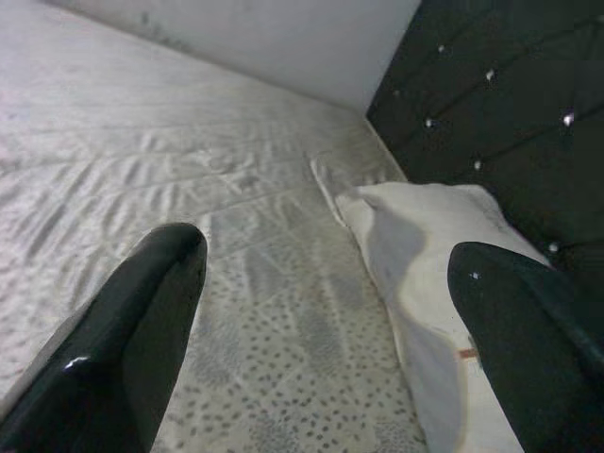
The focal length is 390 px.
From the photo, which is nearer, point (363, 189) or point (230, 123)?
point (363, 189)

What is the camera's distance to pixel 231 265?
57.2cm

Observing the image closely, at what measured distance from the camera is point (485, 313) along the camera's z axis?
0.287ft

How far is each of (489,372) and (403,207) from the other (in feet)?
1.977

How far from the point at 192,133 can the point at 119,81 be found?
24.5 cm

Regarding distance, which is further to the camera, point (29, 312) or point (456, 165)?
point (456, 165)

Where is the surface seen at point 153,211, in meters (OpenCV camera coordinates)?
(-0.237, -0.022, 0.598)

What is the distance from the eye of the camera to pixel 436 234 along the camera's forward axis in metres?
0.599

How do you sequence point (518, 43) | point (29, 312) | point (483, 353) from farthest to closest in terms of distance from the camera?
point (518, 43) > point (29, 312) > point (483, 353)

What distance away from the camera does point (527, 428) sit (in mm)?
74

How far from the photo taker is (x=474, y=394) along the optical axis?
42.4 cm

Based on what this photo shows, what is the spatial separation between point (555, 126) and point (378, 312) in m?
0.488

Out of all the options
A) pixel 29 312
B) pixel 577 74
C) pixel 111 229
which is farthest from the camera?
pixel 577 74

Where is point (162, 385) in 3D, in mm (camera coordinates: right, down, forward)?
(-29, 33, 79)

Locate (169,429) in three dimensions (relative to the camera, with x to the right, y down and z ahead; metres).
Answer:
(-0.130, 0.193, 0.364)

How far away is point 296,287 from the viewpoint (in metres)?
0.591

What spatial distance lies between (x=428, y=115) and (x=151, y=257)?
43.96 inches

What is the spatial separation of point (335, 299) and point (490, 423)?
0.265 metres

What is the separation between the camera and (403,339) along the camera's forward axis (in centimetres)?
52.7

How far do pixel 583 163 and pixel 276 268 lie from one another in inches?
21.76

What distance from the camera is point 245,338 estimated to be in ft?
1.570

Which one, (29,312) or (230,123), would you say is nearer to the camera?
(29,312)

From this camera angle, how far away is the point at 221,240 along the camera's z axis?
60.7 cm
